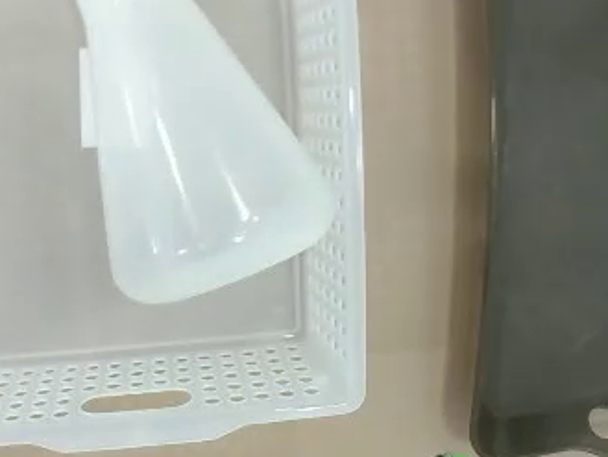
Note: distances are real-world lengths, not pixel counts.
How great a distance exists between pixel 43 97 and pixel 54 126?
0.054 ft

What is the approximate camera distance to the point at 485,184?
0.379 m

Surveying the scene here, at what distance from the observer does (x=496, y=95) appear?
0.356 metres

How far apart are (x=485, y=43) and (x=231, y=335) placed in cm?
21.7

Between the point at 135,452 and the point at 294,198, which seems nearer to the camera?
the point at 294,198

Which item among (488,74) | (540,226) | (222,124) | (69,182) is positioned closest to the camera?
(222,124)

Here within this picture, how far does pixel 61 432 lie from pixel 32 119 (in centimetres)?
15.6

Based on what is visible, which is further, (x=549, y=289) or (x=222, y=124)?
(x=549, y=289)

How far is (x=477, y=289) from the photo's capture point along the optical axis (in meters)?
0.391

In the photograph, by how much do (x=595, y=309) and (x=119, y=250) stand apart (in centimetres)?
30.5

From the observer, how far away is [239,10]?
12.99 inches

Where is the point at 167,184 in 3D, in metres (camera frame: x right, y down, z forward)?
(-0.053, -0.018, 0.260)

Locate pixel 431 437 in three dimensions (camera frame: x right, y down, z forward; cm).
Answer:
(8.3, 13.0, 40.5)

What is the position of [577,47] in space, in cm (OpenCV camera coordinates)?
(16.6, -11.0, 37.3)

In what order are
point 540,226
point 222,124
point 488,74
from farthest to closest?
point 540,226 > point 488,74 > point 222,124

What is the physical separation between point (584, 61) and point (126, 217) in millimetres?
283

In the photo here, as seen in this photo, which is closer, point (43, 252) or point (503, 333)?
point (43, 252)

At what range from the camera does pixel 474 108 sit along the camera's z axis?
369 mm

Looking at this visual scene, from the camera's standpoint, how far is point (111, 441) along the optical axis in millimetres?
280

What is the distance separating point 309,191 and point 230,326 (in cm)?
11.8

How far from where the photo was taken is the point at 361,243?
304 millimetres

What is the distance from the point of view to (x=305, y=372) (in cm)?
32.9

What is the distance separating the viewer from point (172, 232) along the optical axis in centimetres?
26.1
